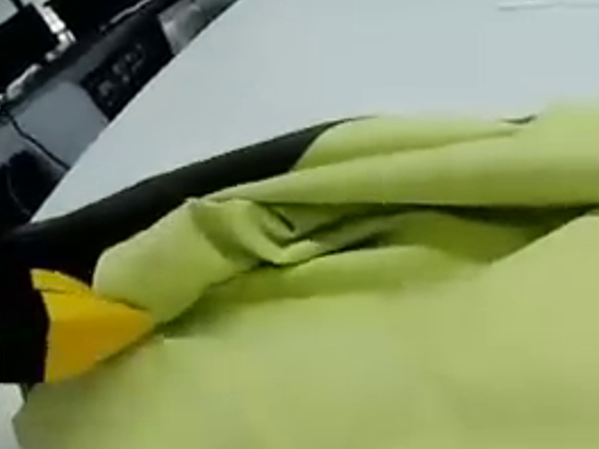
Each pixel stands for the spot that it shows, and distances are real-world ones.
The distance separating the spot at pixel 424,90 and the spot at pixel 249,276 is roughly 0.22 m.
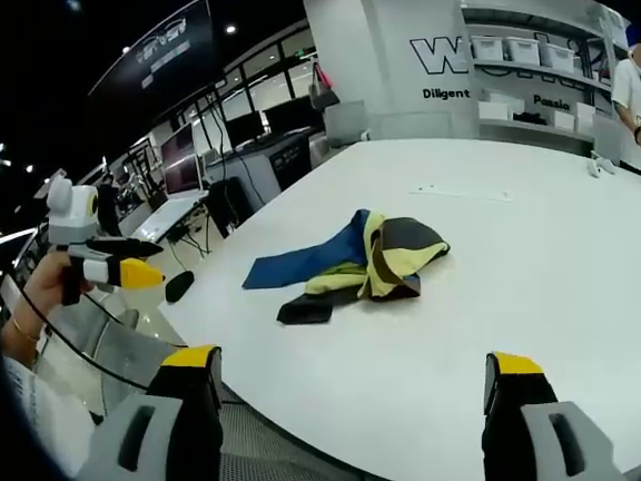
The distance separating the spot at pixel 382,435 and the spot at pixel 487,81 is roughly 2.89 m.
